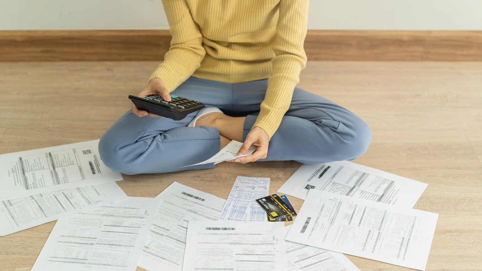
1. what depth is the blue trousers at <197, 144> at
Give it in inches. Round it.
Approx. 65 in.
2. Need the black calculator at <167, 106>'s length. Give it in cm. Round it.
Approx. 17 cm.
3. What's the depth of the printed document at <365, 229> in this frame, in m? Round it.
Approx. 1.51 m.
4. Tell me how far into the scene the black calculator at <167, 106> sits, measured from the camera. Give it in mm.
Approx. 1537 mm.
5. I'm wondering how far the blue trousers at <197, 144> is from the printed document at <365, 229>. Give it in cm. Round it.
Approx. 43 cm.
